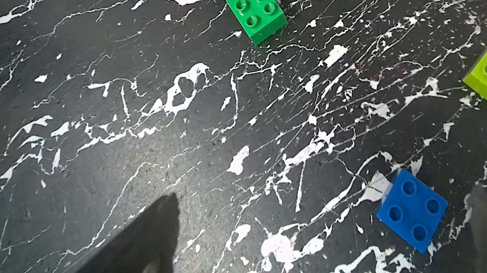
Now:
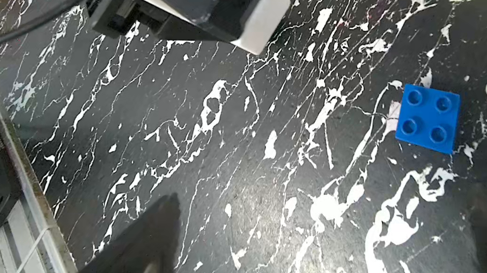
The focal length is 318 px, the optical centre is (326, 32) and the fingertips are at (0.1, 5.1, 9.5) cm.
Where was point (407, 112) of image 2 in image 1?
[396, 198]
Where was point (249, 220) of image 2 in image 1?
[191, 230]
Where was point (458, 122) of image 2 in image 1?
[437, 226]
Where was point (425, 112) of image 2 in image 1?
[414, 206]
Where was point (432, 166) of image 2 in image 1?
[395, 249]
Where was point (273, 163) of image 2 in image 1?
[236, 180]
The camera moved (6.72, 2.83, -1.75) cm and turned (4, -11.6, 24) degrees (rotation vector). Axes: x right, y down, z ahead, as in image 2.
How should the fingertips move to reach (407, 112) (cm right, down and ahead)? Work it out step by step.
In image 1: (396, 198)
Lens distortion: small
Without the rotation = (396, 198) rotated by (-4, 11.6, -24) degrees = (547, 180)
Shift in x = 547 − 407 = 140 px
Pixels from centre = 547 − 326 = 221 px
Depth = (focal length × move right − pixels from centre × move ahead) ÷ shift = (318 × 6.72 − 221 × (-1.75)) ÷ 140 = (2136.96 − (-386.75)) ÷ 140 = 2523.71 ÷ 140 = 18.0 cm
Right of the camera ≈ 4.6 cm
Down from the camera ≈ 4.3 cm
Offset = (right, down, depth) − fingertips = (4.6, 4.3, 18.0) − (0.1, 5.1, 9.5) = (4.5, -0.8, 8.5) cm
Between the fingers? no
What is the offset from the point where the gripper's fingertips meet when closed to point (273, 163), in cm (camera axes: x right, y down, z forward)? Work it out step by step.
In image 1: (236, 180)
Lens distortion: small
Without the rotation = (236, 180) rotated by (-4, 11.6, -24) degrees = (372, 216)
Shift in x = 372 − 273 = 99 px
Pixels from centre = 372 − 326 = 46 px
Depth = (focal length × move right − pixels from centre × move ahead) ÷ shift = (318 × 6.72 − 46 × (-1.75)) ÷ 99 = (2136.96 − (-80.5)) ÷ 99 = 2217.46 ÷ 99 = 22.4 cm
Right of the camera ≈ -3.7 cm
Down from the camera ≈ 8.6 cm
Offset = (right, down, depth) − fingertips = (-3.7, 8.6, 22.4) − (0.1, 5.1, 9.5) = (-3.8, 3.5, 12.9) cm
Between the fingers? no
